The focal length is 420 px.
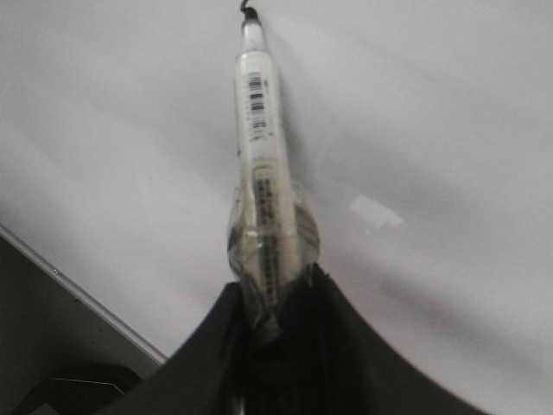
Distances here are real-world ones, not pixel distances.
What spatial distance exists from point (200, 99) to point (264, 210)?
0.098m

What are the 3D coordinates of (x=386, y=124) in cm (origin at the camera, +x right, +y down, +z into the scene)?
(3.9, -2.6, 14.9)

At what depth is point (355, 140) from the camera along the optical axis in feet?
0.521

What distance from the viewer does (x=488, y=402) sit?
188 mm

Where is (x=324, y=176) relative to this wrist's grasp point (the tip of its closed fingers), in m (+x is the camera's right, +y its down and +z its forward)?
(0.018, -0.040, 0.058)

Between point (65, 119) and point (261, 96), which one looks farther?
point (65, 119)

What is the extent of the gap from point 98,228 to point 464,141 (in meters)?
0.246

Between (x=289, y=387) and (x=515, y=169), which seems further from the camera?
(x=515, y=169)

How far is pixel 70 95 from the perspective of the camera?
23.7 cm

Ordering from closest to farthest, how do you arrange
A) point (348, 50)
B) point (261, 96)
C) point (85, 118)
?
point (261, 96) < point (348, 50) < point (85, 118)

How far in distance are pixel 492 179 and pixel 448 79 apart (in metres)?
0.036

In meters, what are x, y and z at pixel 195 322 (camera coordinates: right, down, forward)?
(-0.053, 0.085, 0.292)

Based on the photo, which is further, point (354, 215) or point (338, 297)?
point (354, 215)

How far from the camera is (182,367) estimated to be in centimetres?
7.5

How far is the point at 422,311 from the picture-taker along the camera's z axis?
7.17 inches

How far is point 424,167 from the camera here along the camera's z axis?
0.150 metres

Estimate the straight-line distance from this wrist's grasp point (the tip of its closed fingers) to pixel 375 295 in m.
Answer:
0.088

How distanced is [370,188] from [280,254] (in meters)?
0.072

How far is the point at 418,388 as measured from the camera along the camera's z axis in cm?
6.7

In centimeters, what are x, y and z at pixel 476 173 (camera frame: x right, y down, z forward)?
(6.7, -0.8, 14.2)

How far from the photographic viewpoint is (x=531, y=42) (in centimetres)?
11.6

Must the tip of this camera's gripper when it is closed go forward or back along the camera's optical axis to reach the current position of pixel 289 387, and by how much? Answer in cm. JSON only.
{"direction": "back", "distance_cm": 2.7}

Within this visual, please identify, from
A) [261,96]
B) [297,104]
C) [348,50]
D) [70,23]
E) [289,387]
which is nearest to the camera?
[289,387]

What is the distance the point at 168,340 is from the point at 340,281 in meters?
0.188

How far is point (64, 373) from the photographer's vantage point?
0.936m

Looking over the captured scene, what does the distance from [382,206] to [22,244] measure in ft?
1.144

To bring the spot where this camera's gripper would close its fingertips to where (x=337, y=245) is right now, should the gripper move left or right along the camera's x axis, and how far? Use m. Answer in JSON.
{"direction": "right", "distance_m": 0.025}
